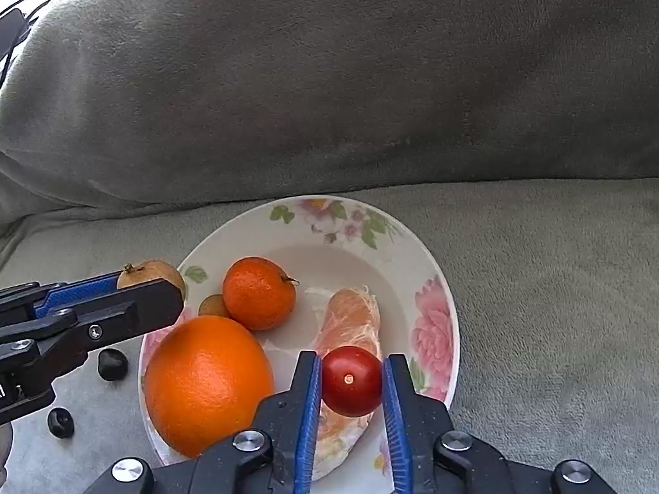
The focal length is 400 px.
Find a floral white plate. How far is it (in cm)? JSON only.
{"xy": [332, 243], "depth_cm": 22.3}
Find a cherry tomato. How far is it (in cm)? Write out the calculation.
Pixel: (350, 374)
Edge pixels: (351, 345), (351, 417)
Apparent size = 417 - 345 = 72 px
Real size ≈ 2.4 cm
Depth = focal length · real size / apparent size = 400 · 2.4 / 72 = 13.3 cm
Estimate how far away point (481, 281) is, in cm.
20.6
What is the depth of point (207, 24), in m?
0.155
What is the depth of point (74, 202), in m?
0.327
